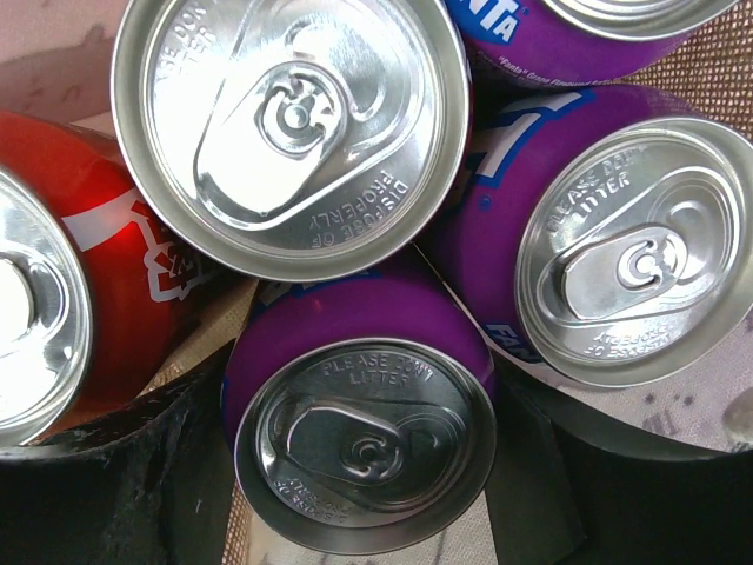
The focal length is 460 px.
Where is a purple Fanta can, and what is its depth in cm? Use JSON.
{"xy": [359, 414], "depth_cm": 8.9}
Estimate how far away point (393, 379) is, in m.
0.088
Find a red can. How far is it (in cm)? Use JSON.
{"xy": [102, 291], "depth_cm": 7.8}
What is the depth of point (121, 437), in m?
0.074
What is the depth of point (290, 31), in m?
0.066
